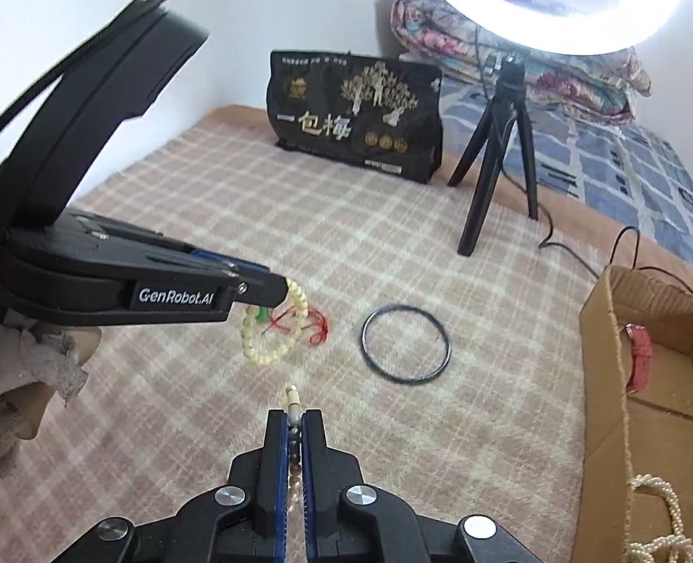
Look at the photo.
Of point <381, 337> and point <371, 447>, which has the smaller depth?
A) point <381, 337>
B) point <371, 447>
B
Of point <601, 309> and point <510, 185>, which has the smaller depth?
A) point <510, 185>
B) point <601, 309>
B
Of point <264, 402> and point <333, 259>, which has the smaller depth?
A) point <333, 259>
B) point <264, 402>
B
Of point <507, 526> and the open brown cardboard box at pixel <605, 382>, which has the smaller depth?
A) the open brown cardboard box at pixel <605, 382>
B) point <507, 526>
B
